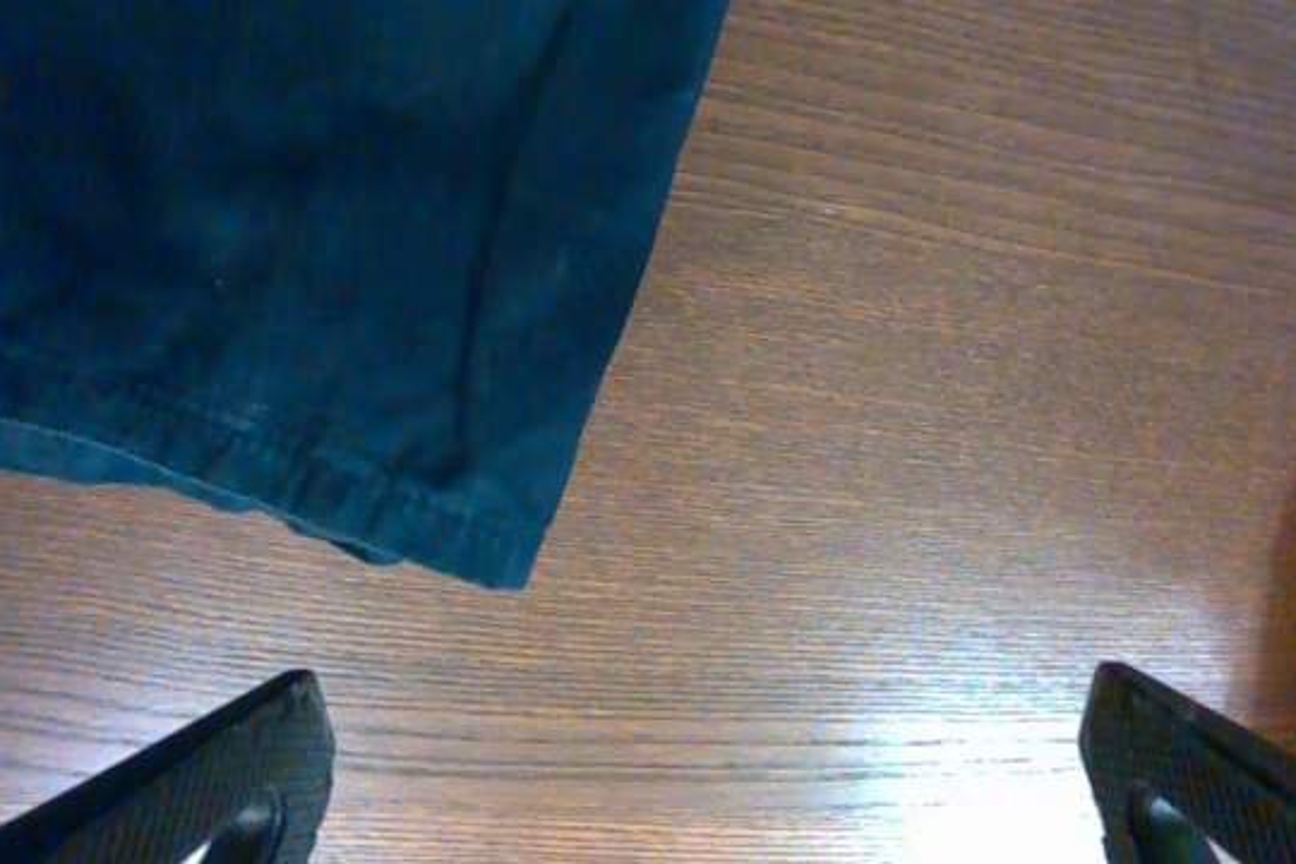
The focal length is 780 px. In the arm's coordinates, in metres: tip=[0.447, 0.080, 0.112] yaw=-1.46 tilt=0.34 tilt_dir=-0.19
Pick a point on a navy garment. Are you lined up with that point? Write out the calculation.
Navy garment: at (303, 202)
Spot straight below the gripper: (661, 501)
Offset right in the picture ≈ -0.064 m
Offset up in the picture ≈ 0.067 m
Picture right, in the arm's axes = (cos(yaw), sin(yaw)) = (cos(-1.46), sin(-1.46)) = (0.111, -0.994)
Picture up, in the arm's axes = (-sin(yaw), cos(yaw)) = (0.994, 0.111)
Move = offset right × picture right + offset up × picture up = -0.064 × (0.111, -0.994) + 0.067 × (0.994, 0.111) = (0.059, 0.071) m
Goal = tip + move = (0.447, 0.080) + (0.059, 0.071) = (0.506, 0.151) m
Length of the move = √(0.059² + 0.071²) = 0.092 m
Lined up (within 0.02 m)? 0.092 ≥ 0.02, so no
